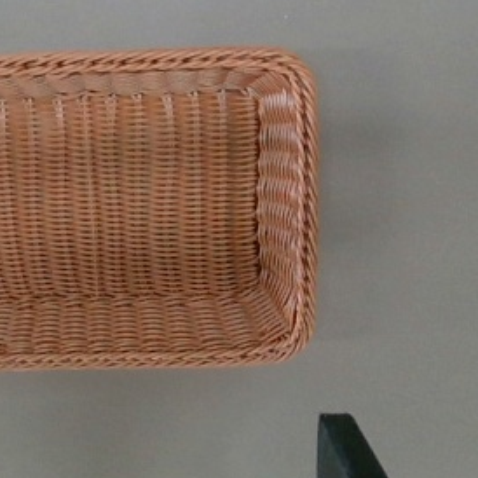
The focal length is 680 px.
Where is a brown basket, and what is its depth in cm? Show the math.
Location: (68, 67)
Opposite edges: (74, 52), (84, 366)
Apparent span = √((84 - 74)² + (366 - 52)²) = 314 px
Real span ≈ 23.7 cm
Distance from the camera = focal length · real span / apparent span = 680 · 23.7 / 314 = 51.3 cm
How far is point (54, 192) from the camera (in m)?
0.551
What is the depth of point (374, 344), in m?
0.583
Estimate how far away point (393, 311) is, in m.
0.575
